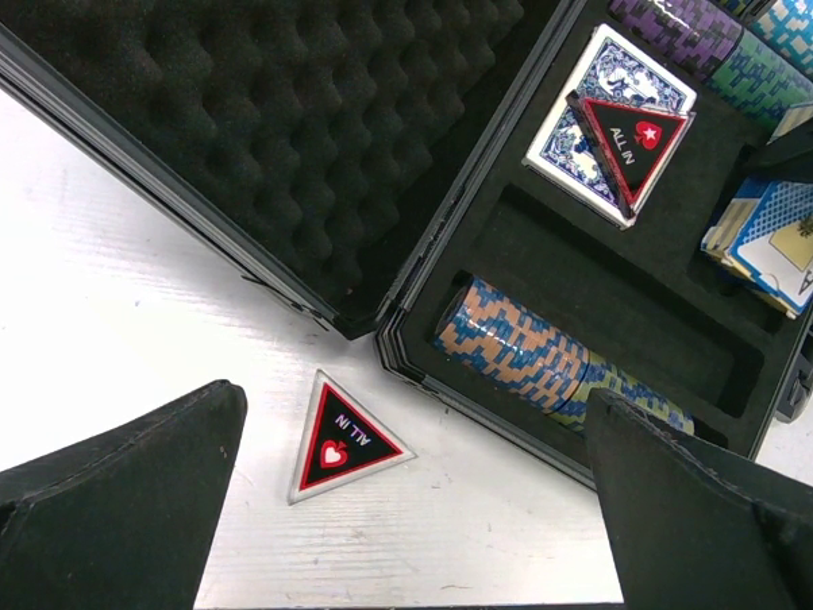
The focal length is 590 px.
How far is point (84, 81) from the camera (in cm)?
15.9
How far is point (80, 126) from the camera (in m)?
0.153
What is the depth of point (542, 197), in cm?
29.3
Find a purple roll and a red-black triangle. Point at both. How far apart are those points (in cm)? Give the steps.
Purple roll: pixel (686, 27), depth ≈ 30.9 cm
Red-black triangle: pixel (349, 446), depth ≈ 30.8 cm
Gap across the image ≈ 28.6 cm
Depth gap = 30.9 − 30.8 = 0.1 cm
Distance = √(gap across the image² + depth gap²) = √(28.6² + 0.1²) = 28.6 cm
